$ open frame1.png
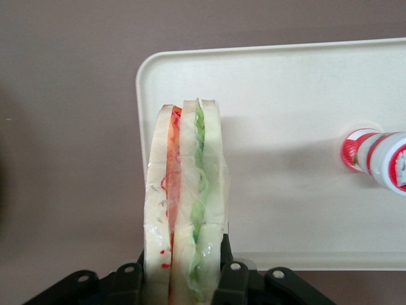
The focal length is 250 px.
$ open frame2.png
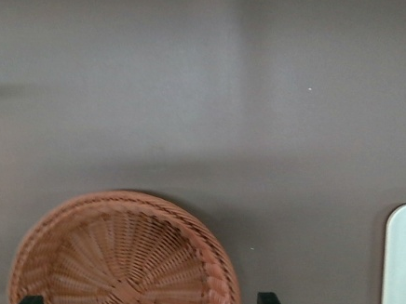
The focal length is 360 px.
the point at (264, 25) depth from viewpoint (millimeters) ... 475
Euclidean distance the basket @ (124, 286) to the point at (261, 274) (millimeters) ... 190
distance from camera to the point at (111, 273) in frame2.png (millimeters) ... 482
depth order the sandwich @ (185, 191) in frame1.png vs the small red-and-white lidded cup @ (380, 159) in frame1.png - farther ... small red-and-white lidded cup
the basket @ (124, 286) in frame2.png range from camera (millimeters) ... 483
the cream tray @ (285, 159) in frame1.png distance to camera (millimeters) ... 288
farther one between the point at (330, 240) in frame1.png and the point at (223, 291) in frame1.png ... point at (330, 240) in frame1.png
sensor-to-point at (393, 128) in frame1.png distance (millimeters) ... 272
